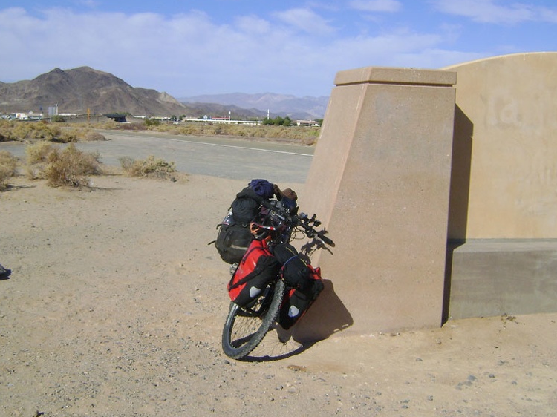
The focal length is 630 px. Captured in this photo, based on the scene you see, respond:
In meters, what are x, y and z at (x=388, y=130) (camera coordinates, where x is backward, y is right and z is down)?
(-5.38, 0.94, -0.67)

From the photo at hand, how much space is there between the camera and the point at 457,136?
5.86 meters

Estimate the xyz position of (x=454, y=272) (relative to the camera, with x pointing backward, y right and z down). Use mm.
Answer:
(-5823, 1626, 595)

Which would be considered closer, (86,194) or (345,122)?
(345,122)

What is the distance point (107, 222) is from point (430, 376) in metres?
6.91

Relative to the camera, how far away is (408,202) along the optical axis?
5.45m

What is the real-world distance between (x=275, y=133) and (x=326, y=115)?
5116 centimetres

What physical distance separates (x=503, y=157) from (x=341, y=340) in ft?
7.77

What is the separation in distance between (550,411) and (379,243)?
1.86 metres

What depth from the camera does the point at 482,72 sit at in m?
5.86

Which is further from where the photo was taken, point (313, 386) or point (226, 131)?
point (226, 131)

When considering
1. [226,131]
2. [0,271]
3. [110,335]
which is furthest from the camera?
[226,131]

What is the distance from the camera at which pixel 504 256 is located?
587 centimetres

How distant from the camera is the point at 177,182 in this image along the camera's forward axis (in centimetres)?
1627

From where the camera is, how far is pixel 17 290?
632 centimetres

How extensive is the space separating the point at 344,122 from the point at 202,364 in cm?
240

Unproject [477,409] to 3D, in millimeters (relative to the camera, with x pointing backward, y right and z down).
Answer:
(-4284, 1359, 1369)

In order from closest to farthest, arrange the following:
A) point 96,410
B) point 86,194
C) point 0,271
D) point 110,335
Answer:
point 96,410 → point 110,335 → point 0,271 → point 86,194

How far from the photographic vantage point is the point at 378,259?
5434 millimetres

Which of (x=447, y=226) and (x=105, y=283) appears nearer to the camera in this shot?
(x=447, y=226)

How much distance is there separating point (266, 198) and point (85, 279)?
2686mm

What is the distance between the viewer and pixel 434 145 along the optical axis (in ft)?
18.0

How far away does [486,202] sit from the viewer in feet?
19.9
